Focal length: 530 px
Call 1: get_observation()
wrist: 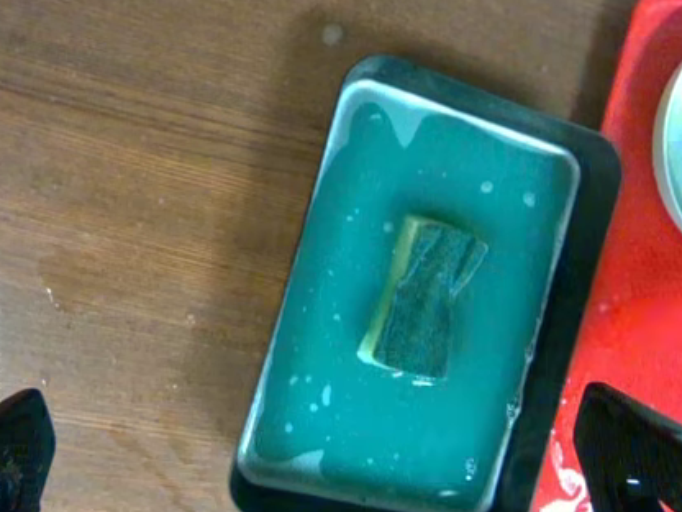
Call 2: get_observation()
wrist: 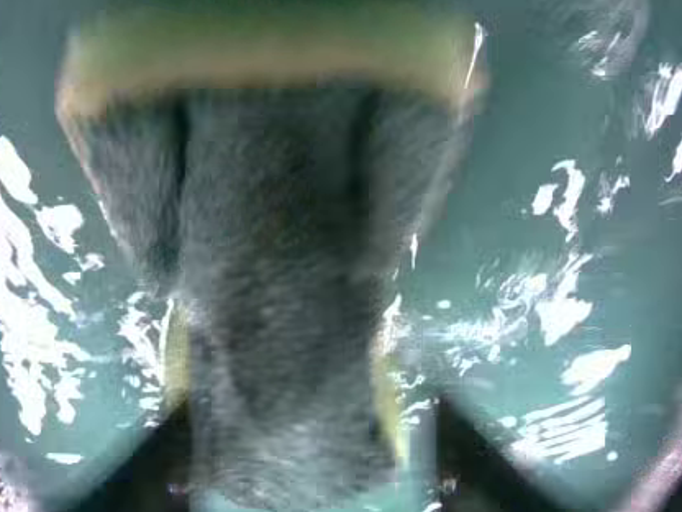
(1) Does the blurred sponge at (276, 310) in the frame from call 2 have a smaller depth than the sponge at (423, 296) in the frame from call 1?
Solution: Yes.
